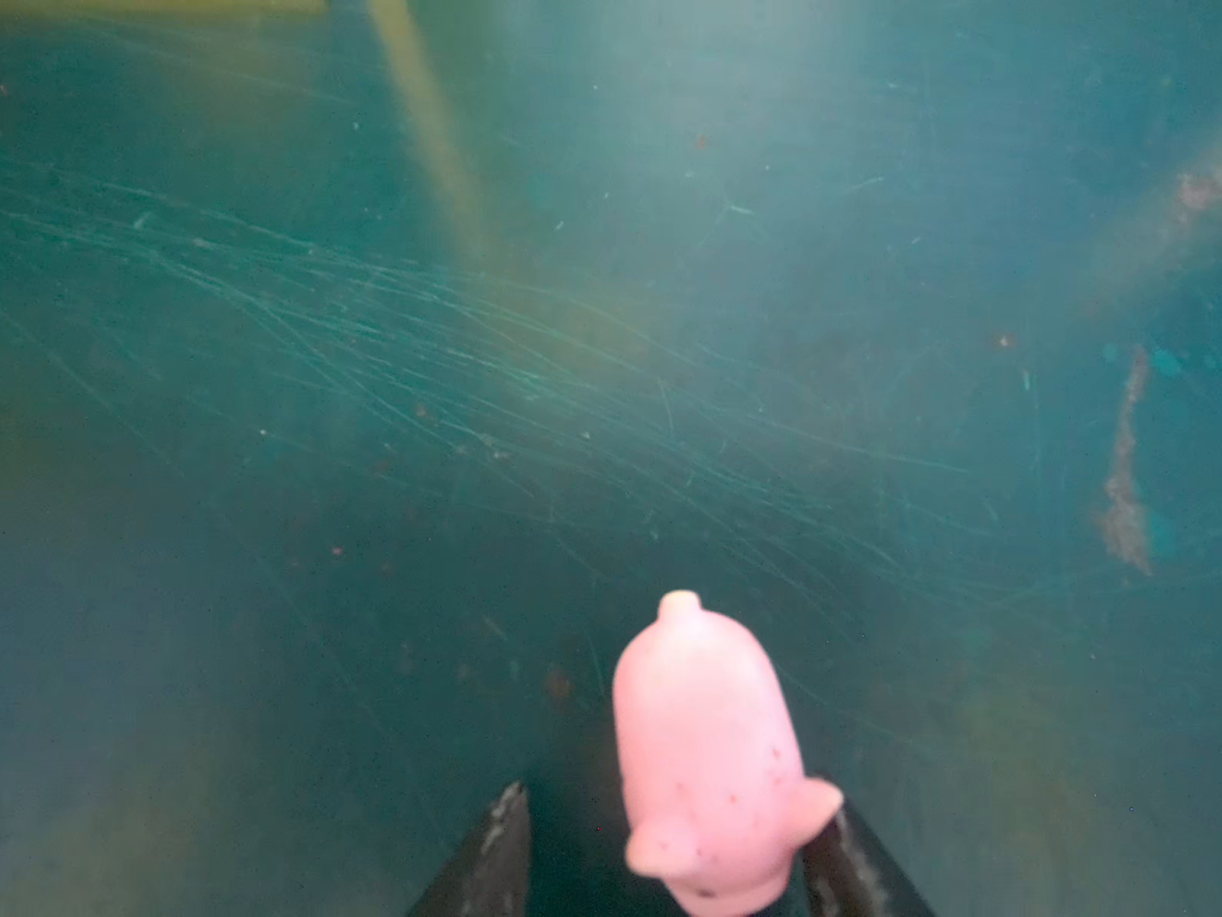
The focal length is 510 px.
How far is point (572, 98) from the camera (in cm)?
14.0
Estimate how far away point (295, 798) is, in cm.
9.4
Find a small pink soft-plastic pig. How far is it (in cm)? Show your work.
Position in the image: (722, 800)
Edges: (624, 800), (786, 712)
Apparent size = sqrt((786 - 624)^2 + (800 - 712)^2) = 184 px
Real size ≈ 2.8 cm
Distance = focal length * real size / apparent size = 510 * 2.8 / 184 = 7.8 cm
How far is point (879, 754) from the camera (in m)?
0.10
